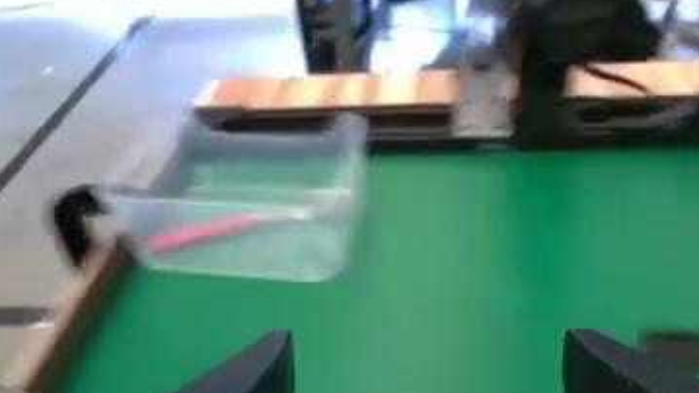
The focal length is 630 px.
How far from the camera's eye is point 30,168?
2.31m

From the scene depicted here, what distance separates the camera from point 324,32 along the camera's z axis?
2.47m

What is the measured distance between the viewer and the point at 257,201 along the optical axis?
0.59m

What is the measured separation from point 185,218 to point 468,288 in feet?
0.76

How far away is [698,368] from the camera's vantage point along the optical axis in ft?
0.95

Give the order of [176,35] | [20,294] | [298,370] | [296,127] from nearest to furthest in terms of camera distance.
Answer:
[298,370] → [296,127] → [20,294] → [176,35]

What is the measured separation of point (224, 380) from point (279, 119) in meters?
0.63

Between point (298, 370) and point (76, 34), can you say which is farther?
point (76, 34)

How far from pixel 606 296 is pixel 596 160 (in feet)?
0.60

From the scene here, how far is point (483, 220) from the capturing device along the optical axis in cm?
54.3

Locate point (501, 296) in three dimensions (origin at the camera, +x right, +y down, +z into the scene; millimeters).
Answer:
(115, 76, 469)

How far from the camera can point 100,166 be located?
2279 mm

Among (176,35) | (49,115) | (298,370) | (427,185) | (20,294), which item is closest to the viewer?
(298,370)

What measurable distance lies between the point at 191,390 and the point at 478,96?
631 mm

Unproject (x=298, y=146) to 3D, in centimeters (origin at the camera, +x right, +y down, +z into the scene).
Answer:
(-4.8, -4.6, 60.9)

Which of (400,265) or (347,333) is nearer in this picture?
(347,333)

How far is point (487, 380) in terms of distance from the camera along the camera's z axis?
1.345 ft

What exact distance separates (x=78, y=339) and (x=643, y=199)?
479 mm

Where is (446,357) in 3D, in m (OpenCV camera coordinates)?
(0.068, 0.112, 0.431)

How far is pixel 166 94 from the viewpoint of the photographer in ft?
8.76

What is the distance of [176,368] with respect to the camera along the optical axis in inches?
17.78

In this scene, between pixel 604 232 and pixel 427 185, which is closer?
pixel 604 232

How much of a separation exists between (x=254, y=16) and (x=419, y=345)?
299.9 cm
